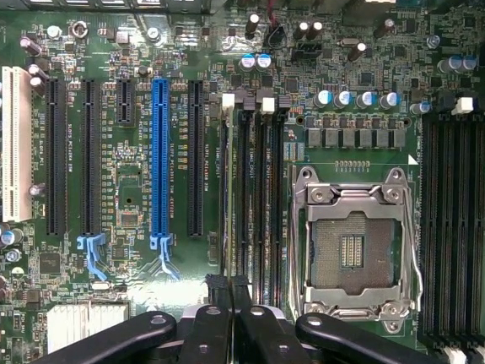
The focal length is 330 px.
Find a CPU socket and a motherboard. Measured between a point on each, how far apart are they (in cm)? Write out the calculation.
CPU socket: pixel (352, 258), depth ~ 20.2 cm
Motherboard: pixel (185, 148), depth ~ 20.0 cm
Gap across the image ~ 12.2 cm
Depth gap = 20.2 - 20.0 = 0.2 cm
Distance = sqrt(gap across the image**2 + depth gap**2) = sqrt(12.2**2 + 0.2**2) = 12.2 cm
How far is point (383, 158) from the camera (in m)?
0.204
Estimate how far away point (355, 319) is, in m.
0.200
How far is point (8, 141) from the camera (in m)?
0.183
